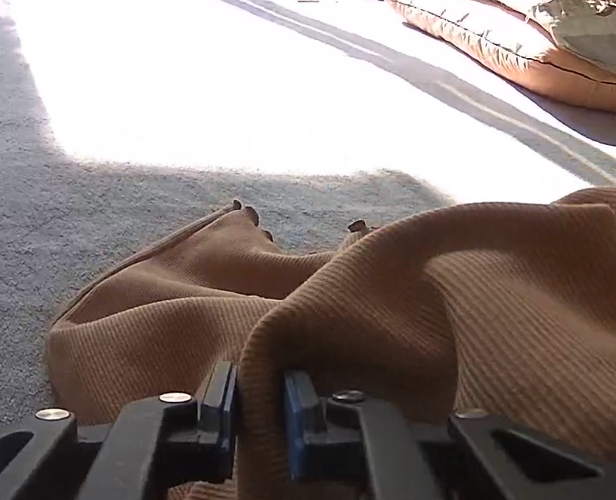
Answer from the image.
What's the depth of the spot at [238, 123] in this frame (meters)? 0.563 meters
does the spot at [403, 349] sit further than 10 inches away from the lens nope
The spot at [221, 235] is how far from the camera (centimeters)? 35.3 centimeters
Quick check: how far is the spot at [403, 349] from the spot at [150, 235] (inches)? 10.5 inches
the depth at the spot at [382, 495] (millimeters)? 70 millimeters
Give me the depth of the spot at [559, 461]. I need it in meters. 0.079 meters
